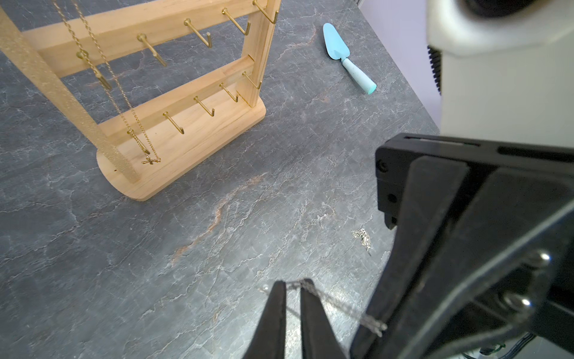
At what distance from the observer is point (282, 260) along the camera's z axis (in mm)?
302

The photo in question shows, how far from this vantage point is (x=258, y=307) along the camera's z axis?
0.271 m

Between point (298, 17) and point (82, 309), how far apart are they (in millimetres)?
645

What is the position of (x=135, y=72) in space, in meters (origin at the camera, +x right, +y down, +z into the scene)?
(-0.248, -0.158, 0.326)

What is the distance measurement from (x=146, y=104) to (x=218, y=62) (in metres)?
0.213

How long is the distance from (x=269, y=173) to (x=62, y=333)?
11.30 inches

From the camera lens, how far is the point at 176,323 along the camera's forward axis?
0.782 feet

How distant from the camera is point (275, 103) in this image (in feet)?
1.304

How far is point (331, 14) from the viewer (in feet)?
1.867

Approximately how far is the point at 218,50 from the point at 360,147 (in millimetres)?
341

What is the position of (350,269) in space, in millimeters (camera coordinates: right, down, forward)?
(101, 143, 332)

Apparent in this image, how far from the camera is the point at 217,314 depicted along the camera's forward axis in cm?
25.4

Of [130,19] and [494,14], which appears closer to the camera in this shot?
[494,14]

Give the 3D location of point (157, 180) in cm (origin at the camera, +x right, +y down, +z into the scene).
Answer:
(-17.8, 0.4, 27.3)

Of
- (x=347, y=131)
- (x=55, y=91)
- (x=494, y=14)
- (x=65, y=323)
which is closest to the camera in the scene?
(x=494, y=14)

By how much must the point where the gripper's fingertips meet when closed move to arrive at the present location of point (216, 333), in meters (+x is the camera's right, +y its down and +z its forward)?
(-0.090, 0.129, 0.153)

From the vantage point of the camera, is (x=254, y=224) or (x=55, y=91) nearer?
(x=55, y=91)

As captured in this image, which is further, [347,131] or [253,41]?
[347,131]

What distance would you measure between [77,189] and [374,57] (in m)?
0.680

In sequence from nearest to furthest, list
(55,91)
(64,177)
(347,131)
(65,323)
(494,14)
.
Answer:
(494,14), (55,91), (65,323), (64,177), (347,131)

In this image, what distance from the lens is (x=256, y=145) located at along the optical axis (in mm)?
353

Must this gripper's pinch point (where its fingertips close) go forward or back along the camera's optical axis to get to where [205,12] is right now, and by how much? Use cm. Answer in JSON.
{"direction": "forward", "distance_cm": 8.3}

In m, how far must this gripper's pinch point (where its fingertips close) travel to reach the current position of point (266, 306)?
0.021

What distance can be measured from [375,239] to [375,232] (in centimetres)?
1.3

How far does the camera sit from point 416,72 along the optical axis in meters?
0.572

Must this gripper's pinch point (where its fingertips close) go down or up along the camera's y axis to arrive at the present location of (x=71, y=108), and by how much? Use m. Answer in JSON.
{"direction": "up", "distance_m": 0.097}

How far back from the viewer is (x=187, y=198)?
0.288m
